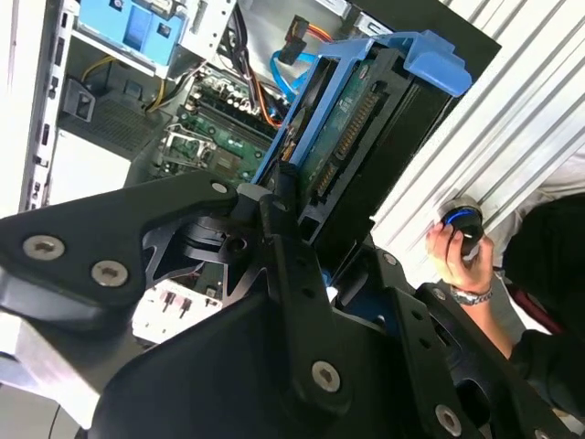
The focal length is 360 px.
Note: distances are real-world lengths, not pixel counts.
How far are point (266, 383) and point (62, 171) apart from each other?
43.6 cm

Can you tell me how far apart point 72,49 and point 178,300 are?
1.676ft

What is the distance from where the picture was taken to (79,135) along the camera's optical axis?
0.389m

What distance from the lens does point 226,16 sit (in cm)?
31.2

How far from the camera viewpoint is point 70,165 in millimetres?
405

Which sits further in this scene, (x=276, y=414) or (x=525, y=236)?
(x=525, y=236)

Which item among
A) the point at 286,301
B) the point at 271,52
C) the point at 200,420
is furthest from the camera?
the point at 271,52

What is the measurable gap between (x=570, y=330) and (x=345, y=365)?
0.925m

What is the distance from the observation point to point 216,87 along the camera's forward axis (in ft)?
1.591

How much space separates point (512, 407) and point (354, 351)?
41 millimetres

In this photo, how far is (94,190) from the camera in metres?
0.423

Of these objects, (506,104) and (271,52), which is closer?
(271,52)

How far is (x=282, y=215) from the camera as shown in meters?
0.111

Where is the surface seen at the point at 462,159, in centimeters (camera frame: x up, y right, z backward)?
(8.9, 26.0, -54.9)

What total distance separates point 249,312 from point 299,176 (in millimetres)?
80

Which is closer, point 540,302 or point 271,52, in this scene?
point 271,52

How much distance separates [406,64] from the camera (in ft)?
0.334

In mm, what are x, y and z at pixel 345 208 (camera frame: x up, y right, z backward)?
(3, 18, -122)

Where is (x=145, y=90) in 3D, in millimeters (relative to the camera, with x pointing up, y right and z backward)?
(178, -202, -503)

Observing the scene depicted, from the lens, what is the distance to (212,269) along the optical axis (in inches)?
21.26

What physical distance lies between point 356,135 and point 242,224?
0.046 m

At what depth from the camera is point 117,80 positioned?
0.496 metres

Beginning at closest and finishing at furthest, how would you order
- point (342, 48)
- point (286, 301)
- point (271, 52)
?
point (286, 301) → point (342, 48) → point (271, 52)
